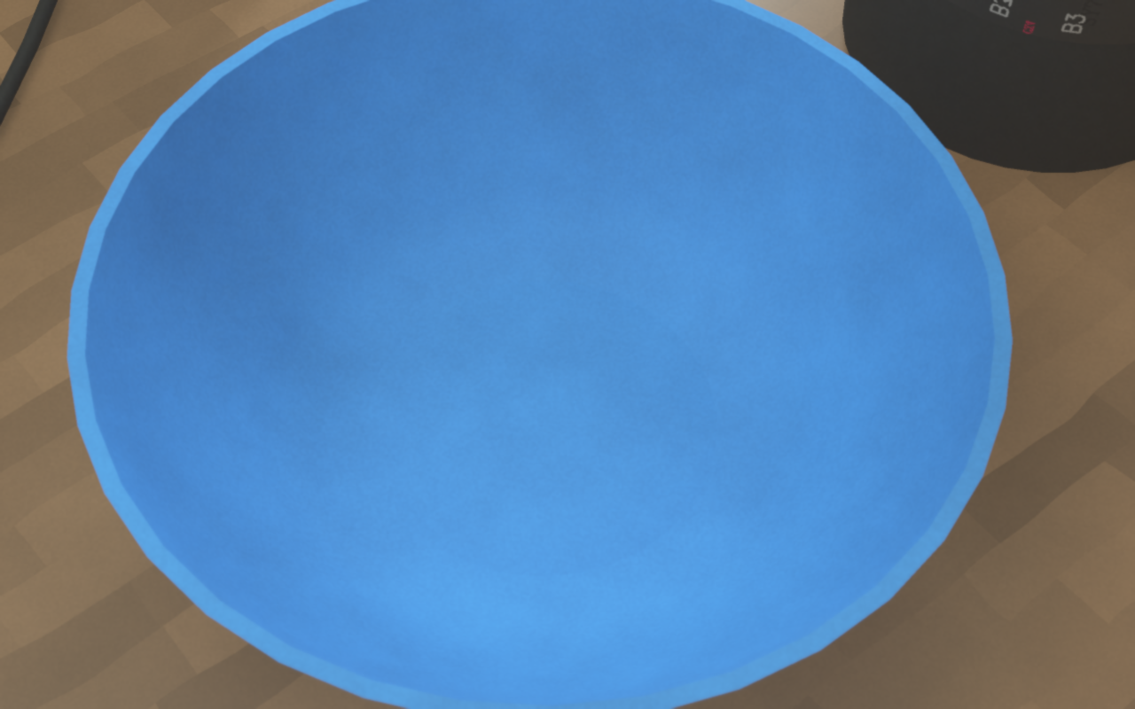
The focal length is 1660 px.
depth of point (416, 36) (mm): 341
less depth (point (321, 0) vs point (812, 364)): point (812, 364)
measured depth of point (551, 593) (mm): 308
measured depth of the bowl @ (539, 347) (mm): 340
